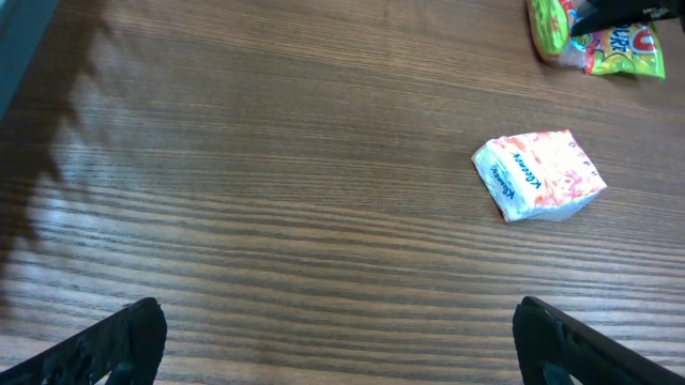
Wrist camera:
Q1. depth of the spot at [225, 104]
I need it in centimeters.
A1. 23.4 centimeters

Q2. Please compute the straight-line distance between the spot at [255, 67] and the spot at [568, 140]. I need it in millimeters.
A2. 232 millimeters

